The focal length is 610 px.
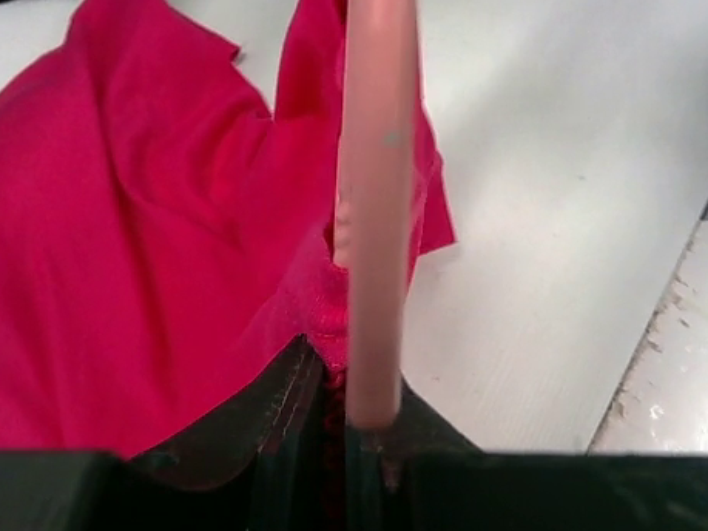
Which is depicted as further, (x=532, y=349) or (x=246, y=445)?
(x=532, y=349)

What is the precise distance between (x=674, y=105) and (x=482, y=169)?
0.183m

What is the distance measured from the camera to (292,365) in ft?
0.385

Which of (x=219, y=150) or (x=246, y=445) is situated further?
(x=219, y=150)

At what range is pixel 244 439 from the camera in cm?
8.2

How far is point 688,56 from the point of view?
510 millimetres

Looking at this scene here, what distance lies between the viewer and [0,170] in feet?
1.238

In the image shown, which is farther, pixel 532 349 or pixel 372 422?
pixel 532 349

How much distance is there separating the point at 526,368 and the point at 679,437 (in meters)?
0.112

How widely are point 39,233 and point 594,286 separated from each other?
37.0 cm

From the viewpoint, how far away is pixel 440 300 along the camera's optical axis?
0.406 meters

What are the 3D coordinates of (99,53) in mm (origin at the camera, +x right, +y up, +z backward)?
(-176, 147, -420)

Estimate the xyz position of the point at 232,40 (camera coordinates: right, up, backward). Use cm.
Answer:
(-9.2, 16.9, -45.7)

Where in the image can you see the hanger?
(381, 133)

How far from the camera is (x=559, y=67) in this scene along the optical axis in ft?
1.600

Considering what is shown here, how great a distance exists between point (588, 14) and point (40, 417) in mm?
510

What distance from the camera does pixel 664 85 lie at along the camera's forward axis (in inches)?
19.51

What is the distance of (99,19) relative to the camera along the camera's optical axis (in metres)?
0.428
